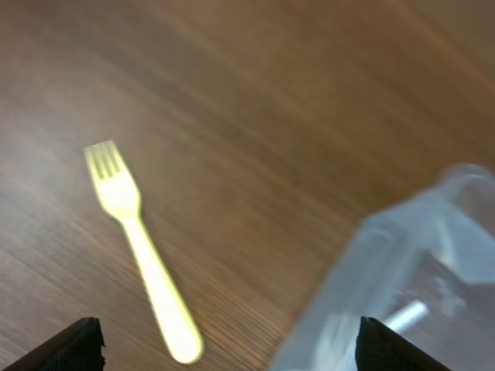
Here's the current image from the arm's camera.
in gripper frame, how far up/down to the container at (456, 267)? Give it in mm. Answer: 105 down
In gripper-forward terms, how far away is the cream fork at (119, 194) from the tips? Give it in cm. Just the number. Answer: 16.5
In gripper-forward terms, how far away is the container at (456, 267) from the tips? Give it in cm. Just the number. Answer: 17.7
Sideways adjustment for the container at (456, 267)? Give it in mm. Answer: 185 right
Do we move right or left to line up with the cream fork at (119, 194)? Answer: left
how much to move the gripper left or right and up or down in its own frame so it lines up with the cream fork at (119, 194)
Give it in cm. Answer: 7.9 left, then 3.5 down
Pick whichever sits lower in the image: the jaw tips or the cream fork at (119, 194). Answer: the jaw tips
